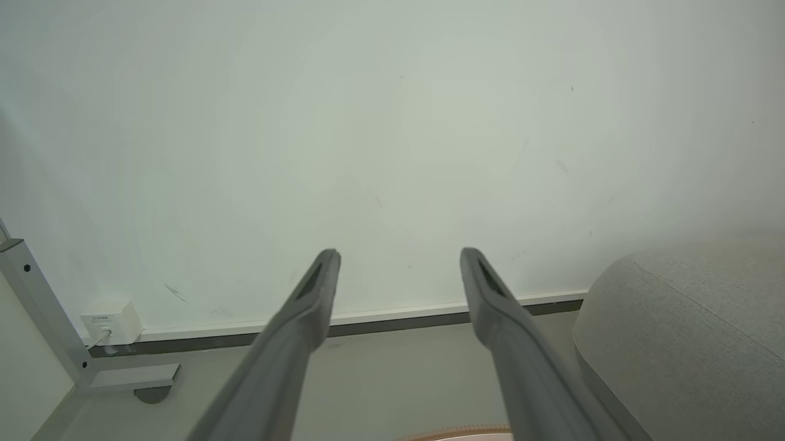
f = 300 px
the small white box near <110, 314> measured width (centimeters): 10.5
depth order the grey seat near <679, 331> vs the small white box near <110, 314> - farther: small white box
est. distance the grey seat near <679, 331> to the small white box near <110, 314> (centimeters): 105.5
